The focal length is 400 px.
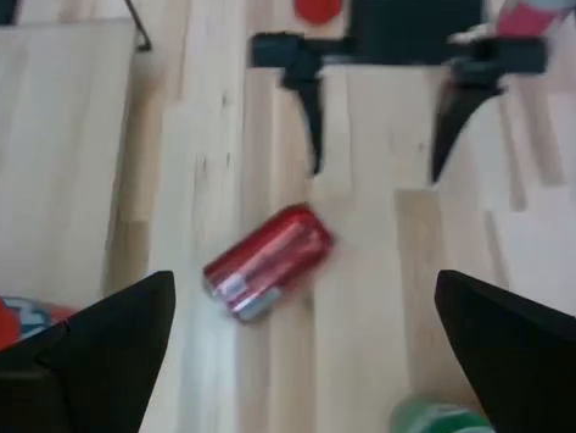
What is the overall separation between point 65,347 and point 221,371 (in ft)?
1.088

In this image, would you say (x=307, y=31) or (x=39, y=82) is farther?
(x=307, y=31)

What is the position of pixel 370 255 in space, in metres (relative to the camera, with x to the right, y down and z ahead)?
(0.083, 0.039, 0.401)

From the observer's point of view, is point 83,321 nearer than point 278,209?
Yes

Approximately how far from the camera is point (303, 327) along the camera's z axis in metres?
0.379

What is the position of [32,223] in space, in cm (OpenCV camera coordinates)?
(-25.6, 0.7, 38.0)

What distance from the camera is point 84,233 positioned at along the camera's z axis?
0.375 metres

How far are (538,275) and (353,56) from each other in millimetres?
285

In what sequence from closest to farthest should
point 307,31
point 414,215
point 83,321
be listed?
point 83,321, point 414,215, point 307,31

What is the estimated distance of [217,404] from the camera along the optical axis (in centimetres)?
35.8

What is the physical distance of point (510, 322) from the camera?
8.0 cm

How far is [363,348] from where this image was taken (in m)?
0.371

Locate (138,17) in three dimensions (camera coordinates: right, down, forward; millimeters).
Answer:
(-188, -248, 482)

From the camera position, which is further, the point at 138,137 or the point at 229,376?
the point at 138,137

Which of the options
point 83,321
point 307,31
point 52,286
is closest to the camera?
point 83,321

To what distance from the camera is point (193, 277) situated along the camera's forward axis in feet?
1.314

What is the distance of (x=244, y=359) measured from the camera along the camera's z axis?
0.371 m

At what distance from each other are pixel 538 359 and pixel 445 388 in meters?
0.324

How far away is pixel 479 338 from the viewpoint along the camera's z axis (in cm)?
9.0

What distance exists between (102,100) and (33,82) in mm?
93

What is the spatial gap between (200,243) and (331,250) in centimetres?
14.1

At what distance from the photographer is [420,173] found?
1.405 feet

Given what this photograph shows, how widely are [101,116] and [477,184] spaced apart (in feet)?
1.341
